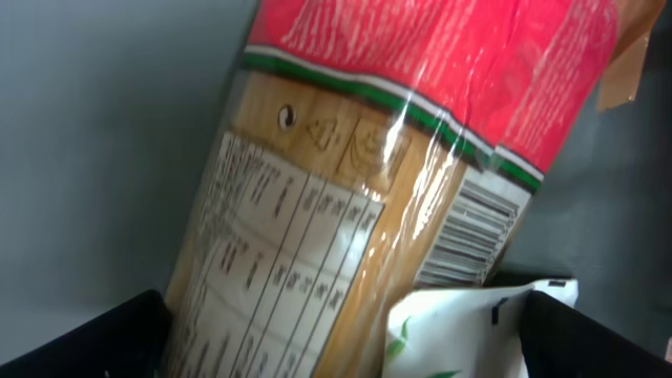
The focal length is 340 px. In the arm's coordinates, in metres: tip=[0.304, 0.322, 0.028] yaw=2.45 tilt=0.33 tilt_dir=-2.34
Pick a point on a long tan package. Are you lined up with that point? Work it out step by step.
Long tan package: pixel (404, 103)
Going straight down, the gripper lands at: (333, 299)
Error right in the picture ~ 0.011 m
Error up in the picture ~ 0.053 m
Picture right, in the arm's axes = (cos(yaw), sin(yaw)) = (cos(2.45), sin(2.45)) = (-0.770, 0.638)
Picture up, in the arm's axes = (-sin(yaw), cos(yaw)) = (-0.638, -0.770)
Move = error right * picture right + error up * picture up = 0.011 * (-0.770, 0.638) + 0.053 * (-0.638, -0.770) = (-0.042, -0.034) m
Goal = tip + move = (0.304, 0.322) + (-0.042, -0.034) = (0.262, 0.288) m
Distance to move = sqrt((-0.042)**2 + (-0.034)**2) = 0.054 m
Lined up (within 0.02 m)? 0.054 >= 0.02, so no
